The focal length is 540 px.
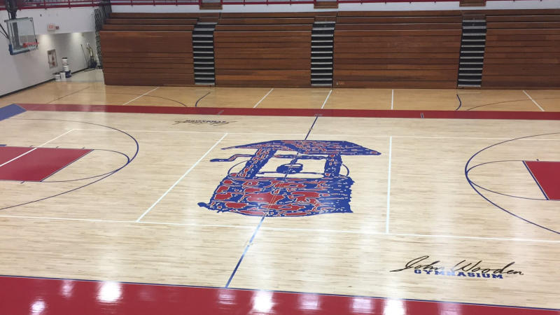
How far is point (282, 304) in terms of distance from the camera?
5512 mm

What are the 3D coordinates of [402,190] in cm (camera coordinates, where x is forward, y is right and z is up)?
(856, 193, -51)

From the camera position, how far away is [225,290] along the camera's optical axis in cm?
580

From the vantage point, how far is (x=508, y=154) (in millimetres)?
10156

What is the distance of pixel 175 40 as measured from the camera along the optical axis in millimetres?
17312

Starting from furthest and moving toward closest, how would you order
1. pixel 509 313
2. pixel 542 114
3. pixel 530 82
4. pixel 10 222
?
pixel 530 82 > pixel 542 114 > pixel 10 222 > pixel 509 313

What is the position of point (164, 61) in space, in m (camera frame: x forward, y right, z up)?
(17.55, -3.71, 3.10)

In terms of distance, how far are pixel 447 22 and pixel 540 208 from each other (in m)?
10.1

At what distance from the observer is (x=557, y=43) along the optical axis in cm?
1555

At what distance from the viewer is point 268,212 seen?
25.6 feet

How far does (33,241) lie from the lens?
7.03 metres

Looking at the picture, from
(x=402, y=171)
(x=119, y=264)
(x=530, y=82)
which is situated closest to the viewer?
(x=119, y=264)

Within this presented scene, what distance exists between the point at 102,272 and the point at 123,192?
2570mm

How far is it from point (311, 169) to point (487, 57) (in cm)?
897

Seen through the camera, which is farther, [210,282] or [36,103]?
[36,103]

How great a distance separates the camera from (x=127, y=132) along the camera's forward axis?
12.2 m

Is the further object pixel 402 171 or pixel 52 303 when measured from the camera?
pixel 402 171

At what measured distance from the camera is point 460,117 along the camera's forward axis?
42.4ft

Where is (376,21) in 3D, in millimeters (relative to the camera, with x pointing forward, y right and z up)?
(16922, 2994, 4235)

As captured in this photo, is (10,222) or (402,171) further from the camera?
(402,171)

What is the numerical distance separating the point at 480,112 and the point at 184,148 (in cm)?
736

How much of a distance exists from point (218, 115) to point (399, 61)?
6168 millimetres

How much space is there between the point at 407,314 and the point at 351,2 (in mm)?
13823
